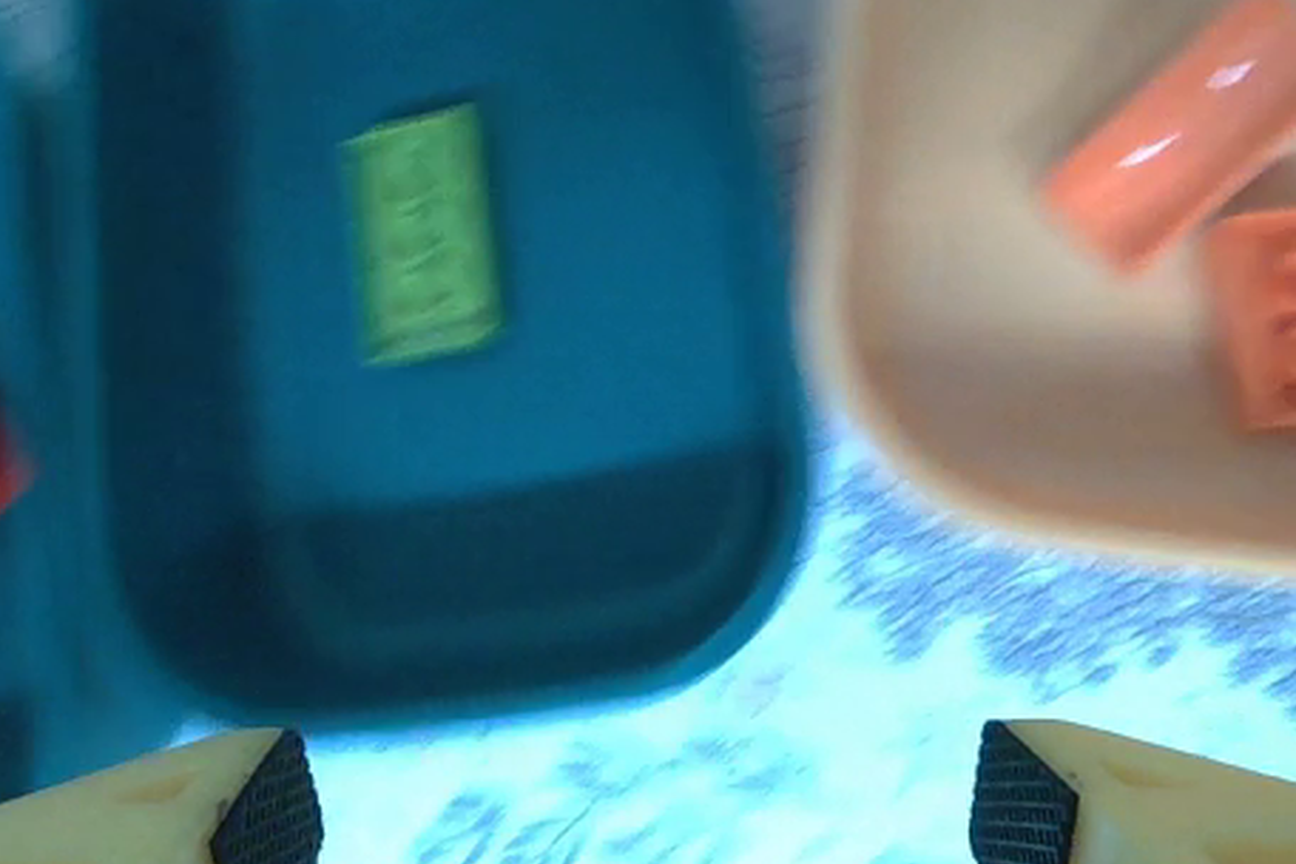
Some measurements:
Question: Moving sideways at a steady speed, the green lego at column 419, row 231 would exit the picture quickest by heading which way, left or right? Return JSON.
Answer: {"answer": "left"}

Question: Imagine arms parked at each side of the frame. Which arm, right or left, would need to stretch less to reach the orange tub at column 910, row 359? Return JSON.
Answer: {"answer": "right"}

